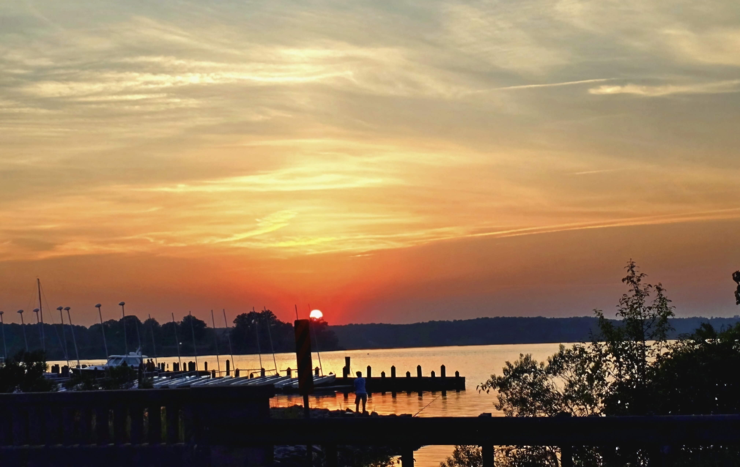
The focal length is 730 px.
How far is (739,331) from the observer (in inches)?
624

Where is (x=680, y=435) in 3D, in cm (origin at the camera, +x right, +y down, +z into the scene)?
(322, 210, 754)

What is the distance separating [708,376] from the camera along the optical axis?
1520 cm

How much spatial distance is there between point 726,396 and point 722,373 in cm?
46

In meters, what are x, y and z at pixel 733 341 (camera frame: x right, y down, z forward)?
(7.81, 2.32, 15.61)

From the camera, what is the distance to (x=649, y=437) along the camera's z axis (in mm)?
7586

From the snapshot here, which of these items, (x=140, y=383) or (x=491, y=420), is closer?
(x=491, y=420)

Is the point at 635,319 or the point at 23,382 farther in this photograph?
the point at 23,382

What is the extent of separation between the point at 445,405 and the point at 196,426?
198 feet

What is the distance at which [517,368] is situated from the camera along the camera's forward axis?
20797 mm

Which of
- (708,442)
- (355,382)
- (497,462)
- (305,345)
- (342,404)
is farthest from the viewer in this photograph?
(342,404)

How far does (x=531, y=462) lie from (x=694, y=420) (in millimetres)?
7836

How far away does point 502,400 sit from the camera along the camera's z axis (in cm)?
2125

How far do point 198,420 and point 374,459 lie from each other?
67.6ft

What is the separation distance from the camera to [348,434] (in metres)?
8.13

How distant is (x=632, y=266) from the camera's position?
17.5 meters

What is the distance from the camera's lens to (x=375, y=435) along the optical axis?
8094 mm

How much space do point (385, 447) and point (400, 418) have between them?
58.9 ft

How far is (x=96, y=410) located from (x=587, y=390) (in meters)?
13.2

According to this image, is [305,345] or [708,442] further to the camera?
[305,345]

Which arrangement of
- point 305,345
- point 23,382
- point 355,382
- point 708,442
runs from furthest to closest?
1. point 355,382
2. point 23,382
3. point 305,345
4. point 708,442

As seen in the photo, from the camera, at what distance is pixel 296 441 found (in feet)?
26.9

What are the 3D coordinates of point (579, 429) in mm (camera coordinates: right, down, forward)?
(2212, 2075, 7660)
